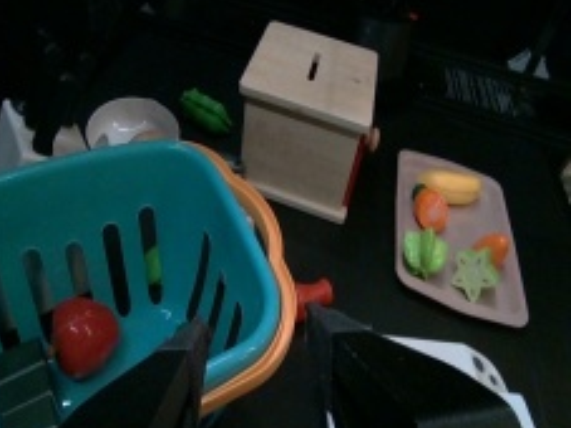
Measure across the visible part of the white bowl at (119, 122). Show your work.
Physical size ≈ 9.9 cm
Edges: (90, 125), (172, 115)
Size in the image = √((172 - 90)² + (125 - 115)²) = 83 px
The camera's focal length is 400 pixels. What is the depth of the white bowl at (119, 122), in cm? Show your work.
Depth = focal length × physical size / size in the image = 400 × 9.9 / 83 = 47.7 cm
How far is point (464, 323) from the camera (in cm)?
40.1
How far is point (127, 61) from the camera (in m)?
0.60
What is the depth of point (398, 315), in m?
0.40
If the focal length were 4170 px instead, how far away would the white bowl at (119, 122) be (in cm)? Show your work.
Depth = focal length × physical size / size in the image = 4170 × 9.9 / 83 = 497.4 cm
